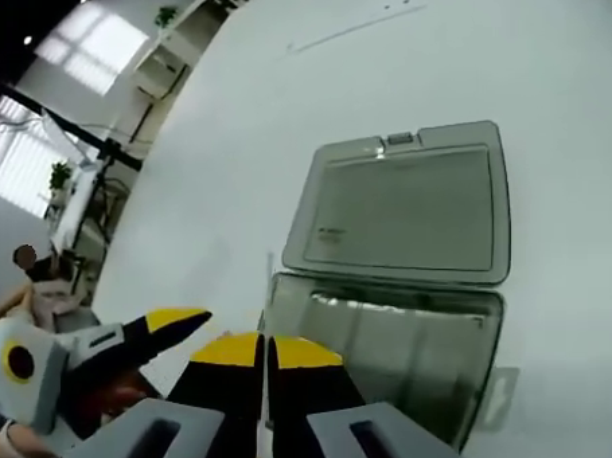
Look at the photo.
Do you think the spot at 115,290 or the spot at 139,94 is closer to the camera?
1. the spot at 139,94
2. the spot at 115,290
Answer:
2
distance camera the spot at 124,337
1. 66.2 cm
2. 32.7 cm
3. 134.1 cm
4. 16.1 cm
Answer:
4
How far is the spot at 198,71 from where the picture was taken?
1. 321.6 cm
2. 73.6 cm
3. 672.4 cm
4. 153.8 cm
Answer:
2
Which has more distance from the camera: the spot at 104,32 or the spot at 179,263?
1. the spot at 104,32
2. the spot at 179,263
Answer:
1
